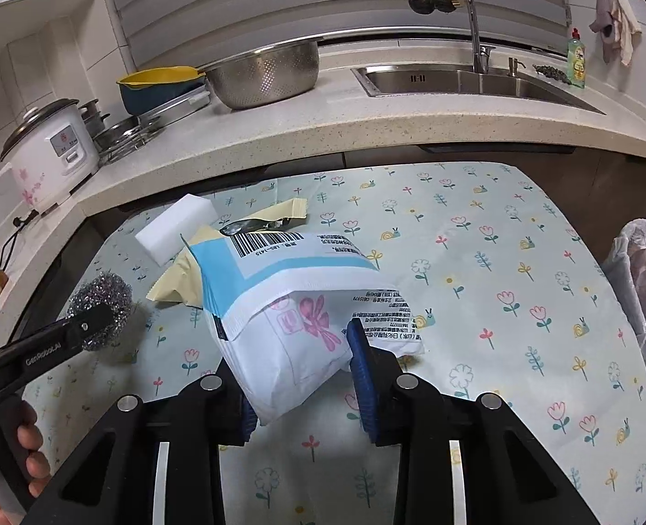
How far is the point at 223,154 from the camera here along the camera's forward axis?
34.9cm

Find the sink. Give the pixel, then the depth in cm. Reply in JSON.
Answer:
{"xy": [468, 81], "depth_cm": 62.7}

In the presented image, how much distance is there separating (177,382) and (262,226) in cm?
15.7

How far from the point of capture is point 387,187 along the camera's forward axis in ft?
1.044

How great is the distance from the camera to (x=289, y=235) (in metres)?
0.116

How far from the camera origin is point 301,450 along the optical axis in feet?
0.466

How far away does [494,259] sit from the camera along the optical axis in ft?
0.700

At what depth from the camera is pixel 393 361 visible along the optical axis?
9.2 cm

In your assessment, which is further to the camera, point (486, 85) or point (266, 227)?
point (486, 85)

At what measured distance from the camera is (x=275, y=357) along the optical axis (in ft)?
0.276

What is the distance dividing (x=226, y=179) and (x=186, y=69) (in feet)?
2.142

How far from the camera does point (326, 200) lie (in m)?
0.323

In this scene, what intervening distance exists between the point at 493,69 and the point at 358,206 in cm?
78.1

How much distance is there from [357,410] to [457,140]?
341mm

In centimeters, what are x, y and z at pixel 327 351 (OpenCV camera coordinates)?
(0.2, 3.1, 9.7)

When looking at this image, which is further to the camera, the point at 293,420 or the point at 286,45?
the point at 286,45

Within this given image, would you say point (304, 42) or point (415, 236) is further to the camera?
point (304, 42)

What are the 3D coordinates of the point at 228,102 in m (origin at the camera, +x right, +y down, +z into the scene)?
(-0.189, -0.324, 0.487)
